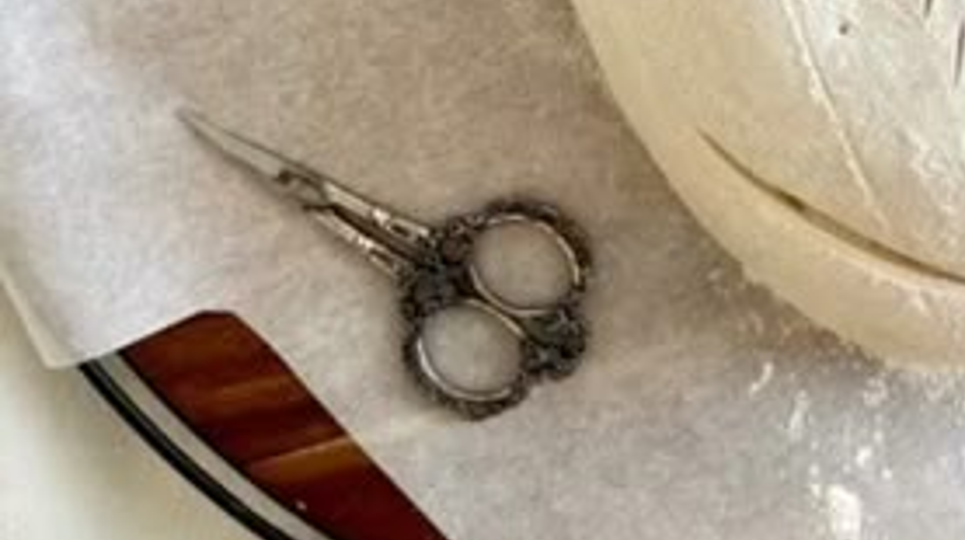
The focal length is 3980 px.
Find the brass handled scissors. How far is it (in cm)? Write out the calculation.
Location: (454, 280)
Edges: (179, 113), (580, 357)
Apparent size = sqrt((580 - 179)**2 + (357 - 113)**2) = 469 px
True size ~ 10.3 cm
Distance = focal length * true size / apparent size = 3980 * 10.3 / 469 = 87.4 cm
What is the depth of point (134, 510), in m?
0.905
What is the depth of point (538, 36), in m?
0.890
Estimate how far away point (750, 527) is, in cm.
87.4
